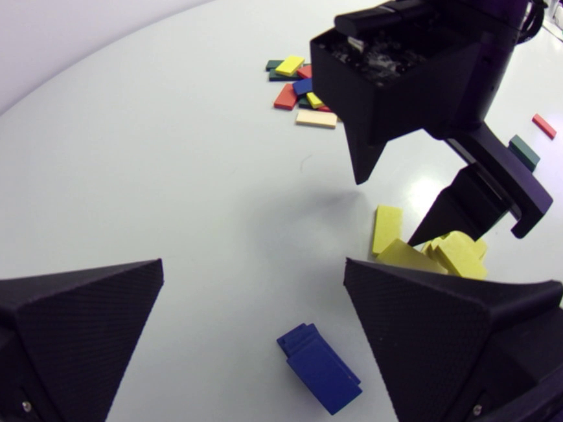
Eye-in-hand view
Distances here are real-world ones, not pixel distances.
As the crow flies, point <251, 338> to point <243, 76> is 30.5 centimetres.
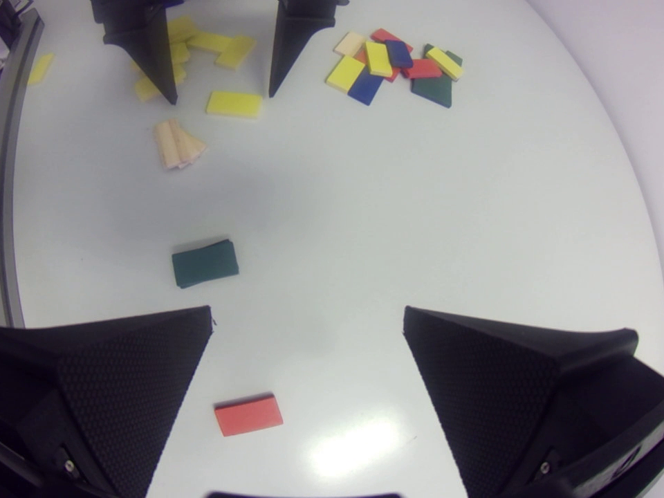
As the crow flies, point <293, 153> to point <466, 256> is 16.0 centimetres.
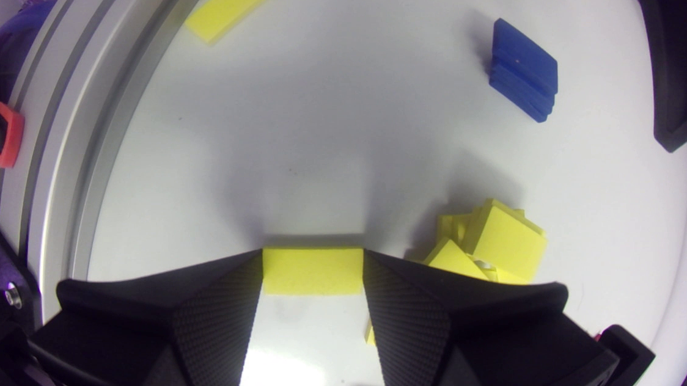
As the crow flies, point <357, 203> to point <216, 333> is 7.6 centimetres.
